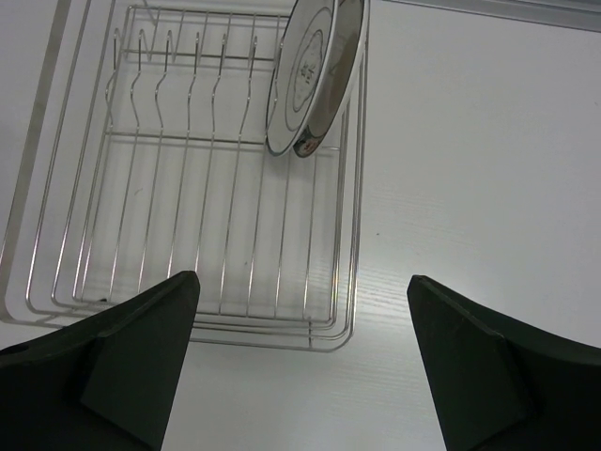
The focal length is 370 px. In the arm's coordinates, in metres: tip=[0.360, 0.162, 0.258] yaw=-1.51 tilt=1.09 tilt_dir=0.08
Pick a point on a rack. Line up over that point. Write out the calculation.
Rack: at (163, 183)
Where the gripper would land: (312, 305)
Error right in the image ≈ -0.174 m
Error up in the image ≈ 0.142 m
Image right, in the arm's axes = (cos(yaw), sin(yaw)) = (cos(-1.51), sin(-1.51)) = (0.061, -0.998)
Image up, in the arm's axes = (-sin(yaw), cos(yaw)) = (0.998, 0.061)
Move = error right × image right + error up × image up = -0.174 × (0.061, -0.998) + 0.142 × (0.998, 0.061) = (0.131, 0.182) m
Goal = tip + move = (0.360, 0.162) + (0.131, 0.182) = (0.491, 0.344) m
Distance to move = √(0.131² + 0.182²) = 0.224 m
Lined up before the move (within 0.02 m)? 0.224 ≥ 0.02, so no
